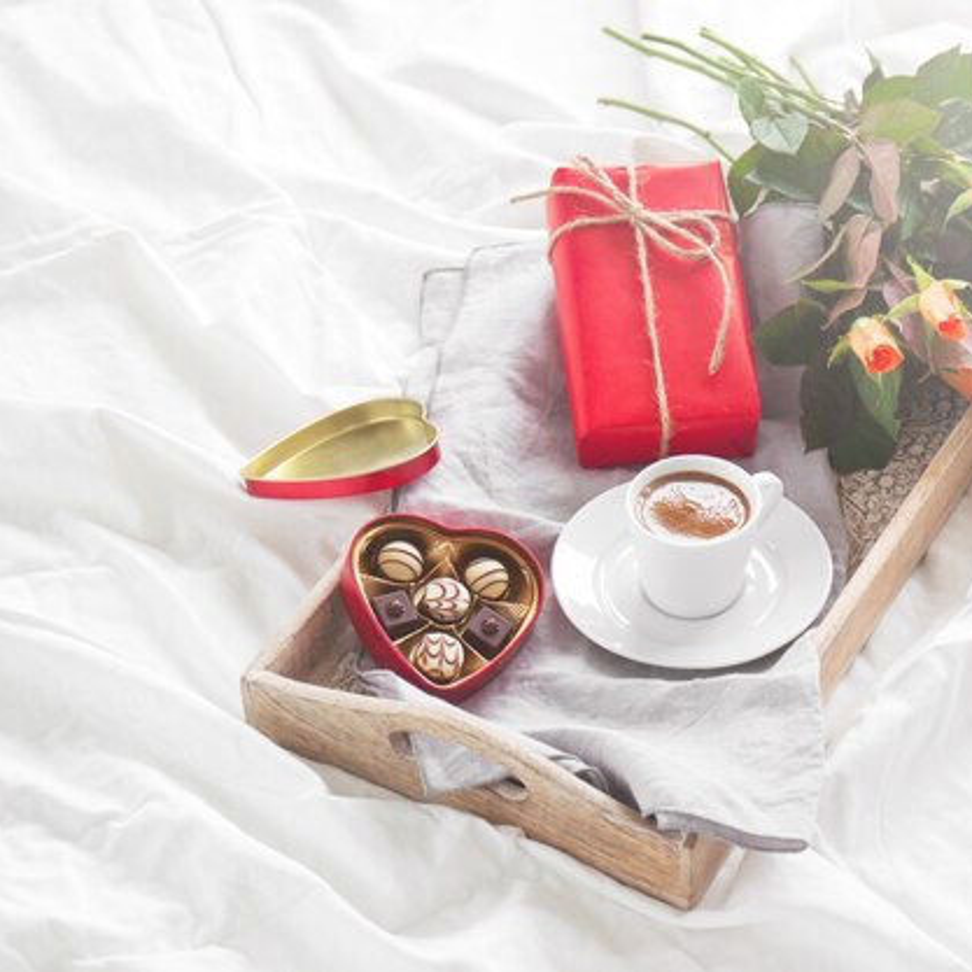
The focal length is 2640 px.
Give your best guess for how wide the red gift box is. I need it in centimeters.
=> around 11 cm
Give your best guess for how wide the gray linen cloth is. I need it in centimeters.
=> around 33 cm
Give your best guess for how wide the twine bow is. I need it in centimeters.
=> around 11 cm
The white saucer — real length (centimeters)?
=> around 14 cm
